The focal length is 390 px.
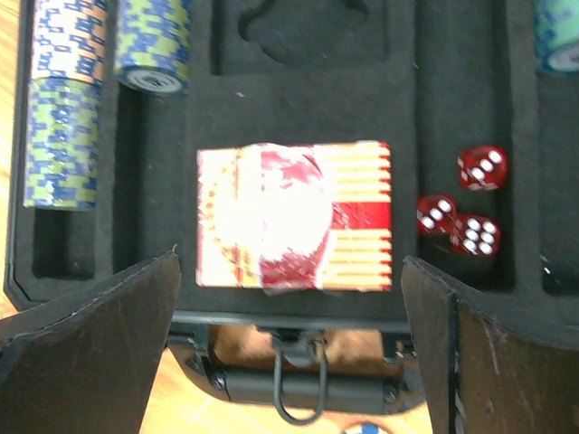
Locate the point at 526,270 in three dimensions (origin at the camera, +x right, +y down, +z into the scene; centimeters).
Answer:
(10.2, 2.3, 16.3)

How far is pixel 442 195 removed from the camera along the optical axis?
0.178 m

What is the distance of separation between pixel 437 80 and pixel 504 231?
0.272ft

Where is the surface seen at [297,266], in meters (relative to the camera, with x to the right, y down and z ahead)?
(0.004, 0.022, 0.175)

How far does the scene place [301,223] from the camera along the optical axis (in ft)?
0.575

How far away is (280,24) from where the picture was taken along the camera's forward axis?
0.697 ft

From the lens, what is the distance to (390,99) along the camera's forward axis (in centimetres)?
17.9

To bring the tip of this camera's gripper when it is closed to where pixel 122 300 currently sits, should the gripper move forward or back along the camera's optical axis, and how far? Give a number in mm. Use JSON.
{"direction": "back", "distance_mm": 44}

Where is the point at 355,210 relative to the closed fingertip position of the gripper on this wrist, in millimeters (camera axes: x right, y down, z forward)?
(29, -20, 21)

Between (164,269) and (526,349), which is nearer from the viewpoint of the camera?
(526,349)

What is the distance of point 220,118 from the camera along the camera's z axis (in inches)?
7.76

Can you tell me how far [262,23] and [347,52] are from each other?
5.2 cm

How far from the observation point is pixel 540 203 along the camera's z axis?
17.8cm

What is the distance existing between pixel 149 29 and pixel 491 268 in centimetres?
20.2

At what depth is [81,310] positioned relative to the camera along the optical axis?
0.090 m

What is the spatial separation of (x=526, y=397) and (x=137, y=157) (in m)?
0.214

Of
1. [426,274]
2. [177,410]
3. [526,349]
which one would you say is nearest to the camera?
[526,349]

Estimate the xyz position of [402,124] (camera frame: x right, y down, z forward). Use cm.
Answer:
(5.2, -4.3, 17.7)

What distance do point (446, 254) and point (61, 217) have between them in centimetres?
21.9

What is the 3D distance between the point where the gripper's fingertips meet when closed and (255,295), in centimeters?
4.6

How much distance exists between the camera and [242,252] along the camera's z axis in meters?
0.181

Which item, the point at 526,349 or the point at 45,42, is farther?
the point at 45,42

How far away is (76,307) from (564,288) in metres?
0.189

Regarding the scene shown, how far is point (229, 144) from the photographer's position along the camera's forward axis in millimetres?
195

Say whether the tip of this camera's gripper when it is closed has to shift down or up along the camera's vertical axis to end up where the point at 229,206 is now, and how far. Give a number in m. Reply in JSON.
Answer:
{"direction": "up", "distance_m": 0.022}

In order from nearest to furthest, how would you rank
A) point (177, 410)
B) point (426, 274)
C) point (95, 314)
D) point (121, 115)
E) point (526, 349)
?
point (526, 349) < point (95, 314) < point (426, 274) < point (121, 115) < point (177, 410)

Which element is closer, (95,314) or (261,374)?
(95,314)
